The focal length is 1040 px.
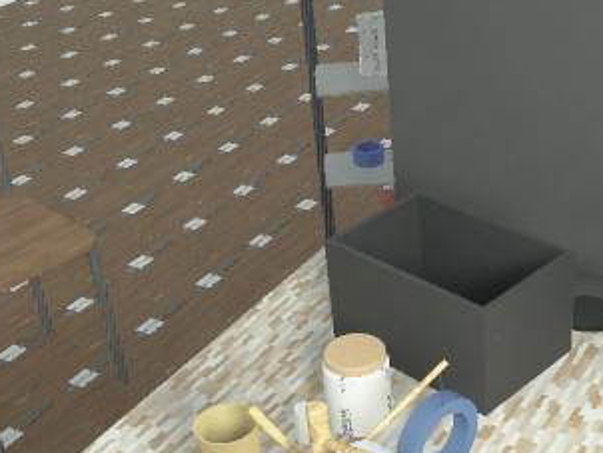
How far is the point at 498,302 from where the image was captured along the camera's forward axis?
1320mm

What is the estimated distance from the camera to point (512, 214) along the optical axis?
1903 millimetres

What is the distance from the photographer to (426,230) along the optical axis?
162.1 centimetres

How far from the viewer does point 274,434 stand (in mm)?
1073

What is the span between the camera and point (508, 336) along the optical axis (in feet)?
4.453

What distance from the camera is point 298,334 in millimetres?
1604

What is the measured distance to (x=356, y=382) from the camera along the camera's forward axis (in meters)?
1.324

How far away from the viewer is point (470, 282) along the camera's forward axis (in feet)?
5.214

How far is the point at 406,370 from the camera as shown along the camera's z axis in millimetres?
1479
